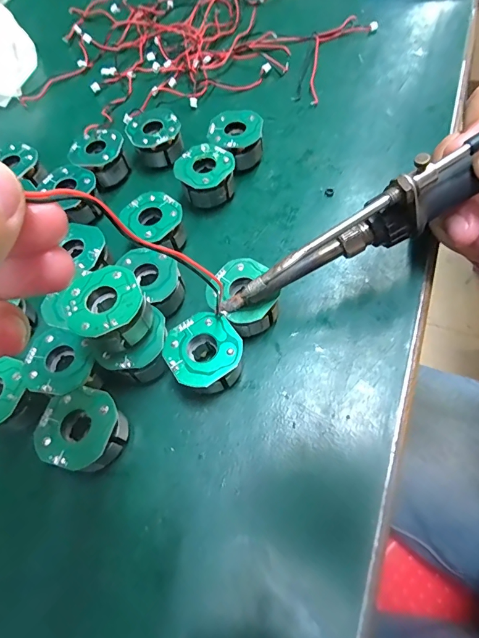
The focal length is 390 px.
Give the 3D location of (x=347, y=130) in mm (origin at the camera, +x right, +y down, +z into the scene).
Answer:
(65, -115, 235)

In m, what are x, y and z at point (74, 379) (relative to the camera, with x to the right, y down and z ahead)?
(-0.067, 0.025, 0.157)

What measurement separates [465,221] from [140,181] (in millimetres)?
177

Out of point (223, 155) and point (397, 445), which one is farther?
point (223, 155)

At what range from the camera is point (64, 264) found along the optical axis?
9.1 centimetres

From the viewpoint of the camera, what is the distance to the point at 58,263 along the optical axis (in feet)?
0.297

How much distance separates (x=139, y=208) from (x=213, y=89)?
0.423ft

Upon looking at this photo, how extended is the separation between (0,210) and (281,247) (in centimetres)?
14.9

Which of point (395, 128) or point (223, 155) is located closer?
point (223, 155)

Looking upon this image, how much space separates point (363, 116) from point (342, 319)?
141 millimetres

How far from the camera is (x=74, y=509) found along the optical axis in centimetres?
15.3

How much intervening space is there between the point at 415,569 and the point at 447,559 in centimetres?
5.2

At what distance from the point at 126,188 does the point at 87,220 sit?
3.6 centimetres

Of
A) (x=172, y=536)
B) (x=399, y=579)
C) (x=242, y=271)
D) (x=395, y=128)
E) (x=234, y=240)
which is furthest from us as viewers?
(x=399, y=579)

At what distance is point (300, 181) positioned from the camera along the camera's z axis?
22.2 centimetres

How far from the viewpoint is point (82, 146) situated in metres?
0.225

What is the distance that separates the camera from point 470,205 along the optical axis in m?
0.155

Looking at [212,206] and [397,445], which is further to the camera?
[212,206]

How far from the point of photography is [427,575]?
36.8 cm

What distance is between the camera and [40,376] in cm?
15.9

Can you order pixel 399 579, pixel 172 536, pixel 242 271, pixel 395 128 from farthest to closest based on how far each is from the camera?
pixel 399 579
pixel 395 128
pixel 242 271
pixel 172 536

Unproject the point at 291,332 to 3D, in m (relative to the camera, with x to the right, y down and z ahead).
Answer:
(0.024, 0.006, 0.180)

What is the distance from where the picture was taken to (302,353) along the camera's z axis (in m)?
0.176
